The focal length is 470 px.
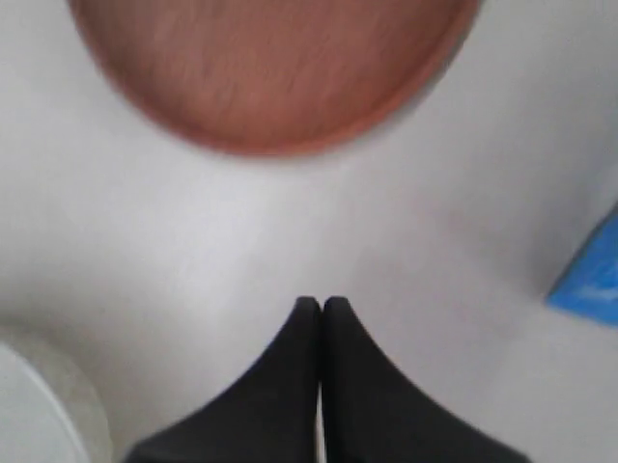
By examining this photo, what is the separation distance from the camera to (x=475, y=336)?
0.654 ft

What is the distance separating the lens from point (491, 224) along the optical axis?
0.638 ft

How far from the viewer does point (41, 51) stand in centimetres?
19.7

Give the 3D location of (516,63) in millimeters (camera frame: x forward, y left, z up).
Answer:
(186, -81, 58)

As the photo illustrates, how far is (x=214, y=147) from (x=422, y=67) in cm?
8.4

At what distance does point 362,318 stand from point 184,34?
0.135 meters

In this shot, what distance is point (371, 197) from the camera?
0.196m

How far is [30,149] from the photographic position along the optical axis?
7.95 inches

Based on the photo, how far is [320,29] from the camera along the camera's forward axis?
0.597ft

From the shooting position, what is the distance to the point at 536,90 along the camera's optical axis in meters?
0.187

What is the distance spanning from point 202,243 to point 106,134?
0.060 metres

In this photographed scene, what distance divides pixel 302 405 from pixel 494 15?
171 millimetres

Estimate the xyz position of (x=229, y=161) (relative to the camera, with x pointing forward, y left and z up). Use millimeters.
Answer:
(198, 33, 21)

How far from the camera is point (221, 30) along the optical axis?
0.184m

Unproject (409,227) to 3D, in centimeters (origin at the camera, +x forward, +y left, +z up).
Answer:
(19.6, -4.2, -0.6)

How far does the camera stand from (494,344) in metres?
0.199

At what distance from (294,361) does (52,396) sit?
144 mm

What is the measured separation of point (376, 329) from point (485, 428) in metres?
0.062
